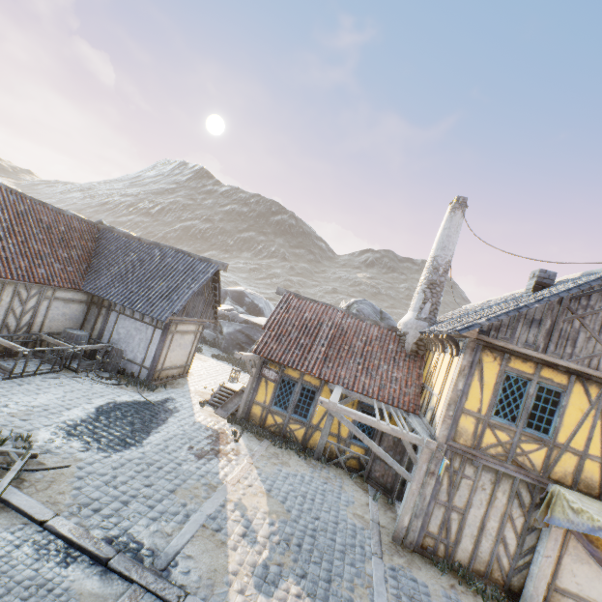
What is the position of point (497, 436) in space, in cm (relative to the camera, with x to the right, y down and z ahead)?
(512, 355, 810)

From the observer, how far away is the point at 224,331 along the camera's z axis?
84.2 ft

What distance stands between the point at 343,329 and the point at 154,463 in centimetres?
851

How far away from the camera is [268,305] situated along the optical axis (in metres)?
40.6

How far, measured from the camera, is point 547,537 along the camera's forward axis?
7.35m

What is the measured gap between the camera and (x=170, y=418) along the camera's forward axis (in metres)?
10.9

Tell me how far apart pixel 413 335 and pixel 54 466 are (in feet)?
39.9

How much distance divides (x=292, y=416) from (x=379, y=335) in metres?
5.04

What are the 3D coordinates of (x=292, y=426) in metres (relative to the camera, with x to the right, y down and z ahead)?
(-0.36, 4.99, 12.17)

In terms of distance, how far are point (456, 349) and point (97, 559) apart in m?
9.23

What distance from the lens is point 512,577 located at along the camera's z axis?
7751 millimetres

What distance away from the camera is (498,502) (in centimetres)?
798

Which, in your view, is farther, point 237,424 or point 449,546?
point 237,424

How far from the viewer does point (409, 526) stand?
27.5 feet

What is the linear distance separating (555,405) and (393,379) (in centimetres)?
500

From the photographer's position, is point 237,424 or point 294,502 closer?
point 294,502

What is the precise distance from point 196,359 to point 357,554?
15.1 meters

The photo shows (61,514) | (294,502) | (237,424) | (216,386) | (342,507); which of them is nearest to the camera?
(61,514)

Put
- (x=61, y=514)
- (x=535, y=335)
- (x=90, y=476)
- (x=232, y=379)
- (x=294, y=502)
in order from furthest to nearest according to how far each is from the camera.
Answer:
(x=232, y=379) > (x=294, y=502) > (x=535, y=335) > (x=90, y=476) > (x=61, y=514)

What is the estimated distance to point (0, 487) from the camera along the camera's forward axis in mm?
5664

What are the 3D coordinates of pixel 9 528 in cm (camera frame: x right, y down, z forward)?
(-500, 389, 520)

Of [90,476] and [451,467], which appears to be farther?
[451,467]

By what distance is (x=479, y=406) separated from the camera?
8244mm
